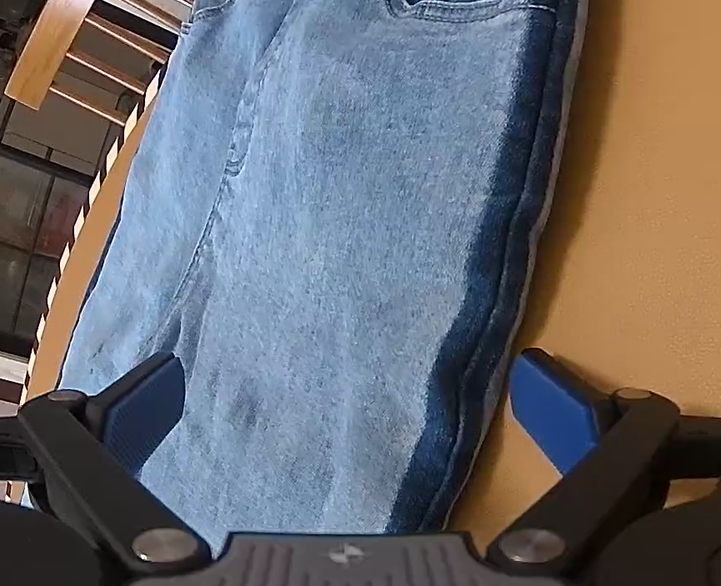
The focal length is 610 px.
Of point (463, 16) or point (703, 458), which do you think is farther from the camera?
point (463, 16)

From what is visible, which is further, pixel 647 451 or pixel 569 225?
pixel 569 225

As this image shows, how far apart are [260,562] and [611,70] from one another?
15.8 centimetres

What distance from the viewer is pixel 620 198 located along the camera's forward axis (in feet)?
0.493

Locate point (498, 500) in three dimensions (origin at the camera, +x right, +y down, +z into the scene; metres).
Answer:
(0.038, 0.058, 0.162)

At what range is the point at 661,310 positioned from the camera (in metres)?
0.137

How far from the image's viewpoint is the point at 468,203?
0.545 feet

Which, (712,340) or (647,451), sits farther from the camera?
(712,340)

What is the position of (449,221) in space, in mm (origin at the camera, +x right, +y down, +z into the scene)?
(25, -20, 170)

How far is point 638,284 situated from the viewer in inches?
5.62

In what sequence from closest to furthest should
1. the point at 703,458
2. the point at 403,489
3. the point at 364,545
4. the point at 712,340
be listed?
the point at 364,545 < the point at 703,458 < the point at 712,340 < the point at 403,489

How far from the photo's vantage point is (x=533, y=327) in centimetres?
16.5

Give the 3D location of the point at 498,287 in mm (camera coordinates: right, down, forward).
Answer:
(37, -1, 162)

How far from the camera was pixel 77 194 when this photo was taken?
2.106 meters

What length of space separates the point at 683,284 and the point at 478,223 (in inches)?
2.25

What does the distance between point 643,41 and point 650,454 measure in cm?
12.4

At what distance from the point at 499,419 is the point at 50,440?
4.83 inches

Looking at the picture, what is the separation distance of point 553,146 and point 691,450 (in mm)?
99

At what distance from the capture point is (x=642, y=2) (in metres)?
0.151

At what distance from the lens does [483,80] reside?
0.549ft

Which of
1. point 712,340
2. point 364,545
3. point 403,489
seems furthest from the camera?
point 403,489

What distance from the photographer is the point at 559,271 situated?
0.534ft

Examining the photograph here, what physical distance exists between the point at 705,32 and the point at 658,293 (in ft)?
0.233
